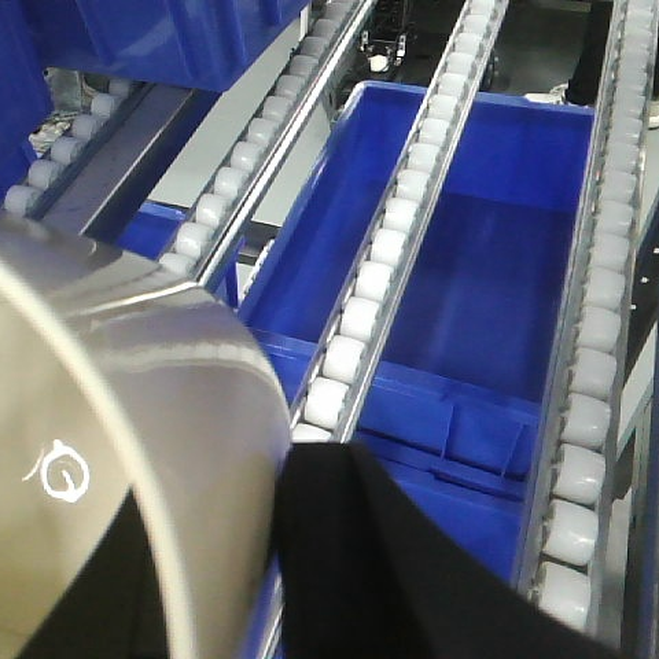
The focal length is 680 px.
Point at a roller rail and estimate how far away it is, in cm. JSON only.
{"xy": [559, 575], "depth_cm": 35.5}
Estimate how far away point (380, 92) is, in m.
0.979
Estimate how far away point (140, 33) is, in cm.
58.8
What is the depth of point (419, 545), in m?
0.082
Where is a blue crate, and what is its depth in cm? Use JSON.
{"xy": [199, 44], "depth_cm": 57.1}
